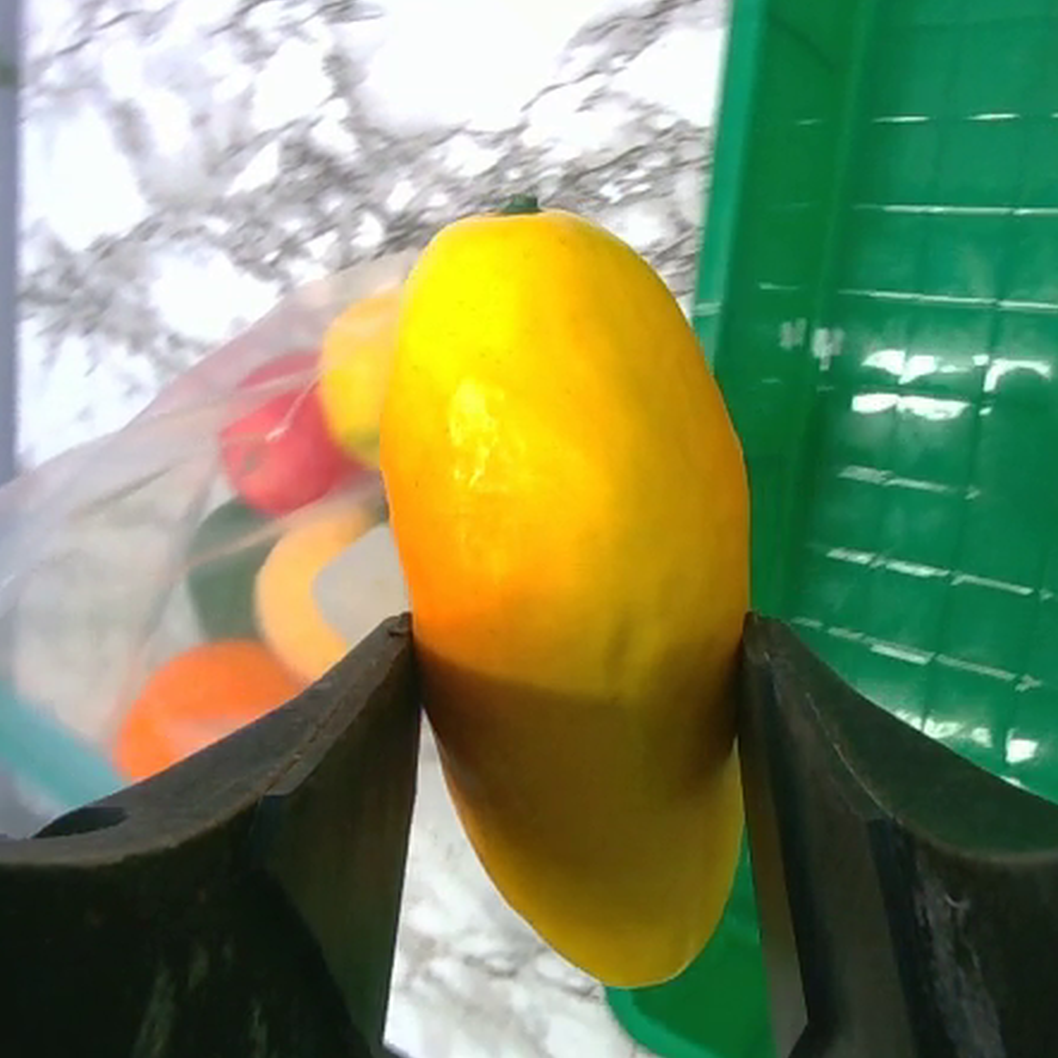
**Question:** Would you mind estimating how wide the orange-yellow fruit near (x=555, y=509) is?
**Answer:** 47 millimeters

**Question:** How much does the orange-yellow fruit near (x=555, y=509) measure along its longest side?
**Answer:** 116 millimeters

